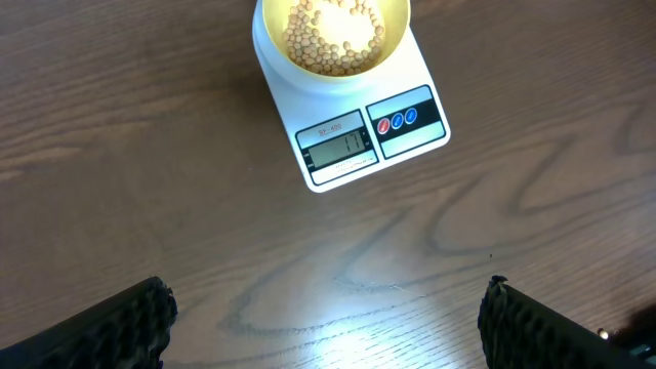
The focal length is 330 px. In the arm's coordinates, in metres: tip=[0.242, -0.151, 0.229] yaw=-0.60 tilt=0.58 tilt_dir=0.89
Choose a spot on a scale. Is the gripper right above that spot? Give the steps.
Scale: pixel (363, 123)
Going straight down, the gripper lands at: (317, 247)
Error right in the picture: about 0.043 m
Error up in the picture: about 0.119 m
Picture right, in the arm's axes = (cos(yaw), sin(yaw)) = (cos(-0.60), sin(-0.60)) = (0.825, -0.565)
Picture up, in the arm's axes = (-sin(yaw), cos(yaw)) = (0.565, 0.825)
Move = error right * picture right + error up * picture up = 0.043 * (0.825, -0.565) + 0.119 * (0.565, 0.825) = (0.103, 0.074) m
Goal = tip + move = (0.242, -0.151) + (0.103, 0.074) = (0.345, -0.077) m
Distance to move = sqrt(0.103^2 + 0.074^2) = 0.127 m
Lined up (within 0.02 m)? 0.127 >= 0.02, so no
